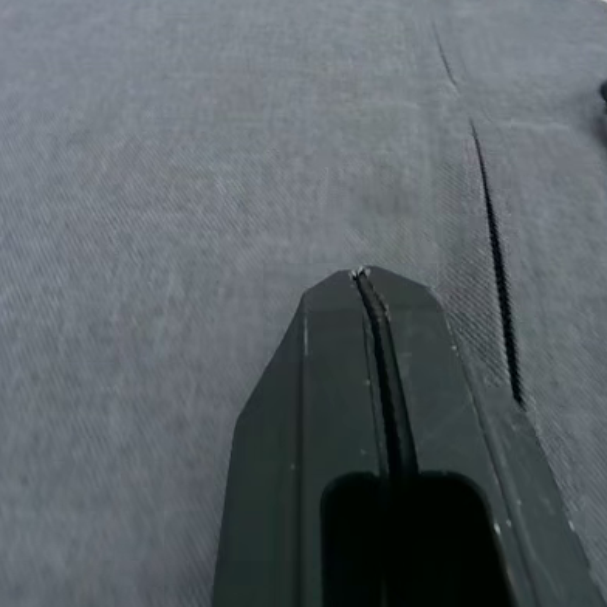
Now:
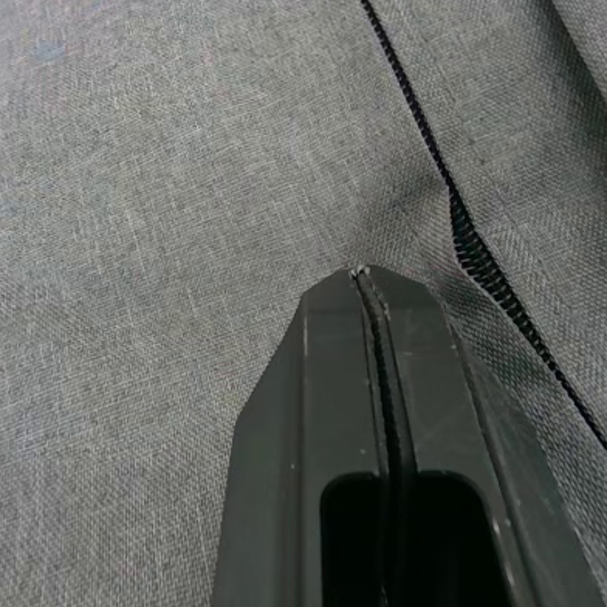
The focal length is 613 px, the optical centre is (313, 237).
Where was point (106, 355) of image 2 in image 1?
hidden
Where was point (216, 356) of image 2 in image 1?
hidden
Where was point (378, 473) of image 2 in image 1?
on the gripper
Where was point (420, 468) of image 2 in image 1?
on the gripper
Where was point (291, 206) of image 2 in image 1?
hidden
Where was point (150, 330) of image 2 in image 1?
hidden
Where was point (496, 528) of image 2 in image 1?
on the gripper
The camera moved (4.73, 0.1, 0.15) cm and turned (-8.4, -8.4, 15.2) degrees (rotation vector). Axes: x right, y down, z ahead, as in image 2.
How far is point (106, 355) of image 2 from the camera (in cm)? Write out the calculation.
Same point in image 1: hidden, so can't triangulate
Depth ≈ 9.9 cm
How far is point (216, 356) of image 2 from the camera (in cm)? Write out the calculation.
Same point in image 1: hidden, so can't triangulate
Depth ≈ 9.6 cm
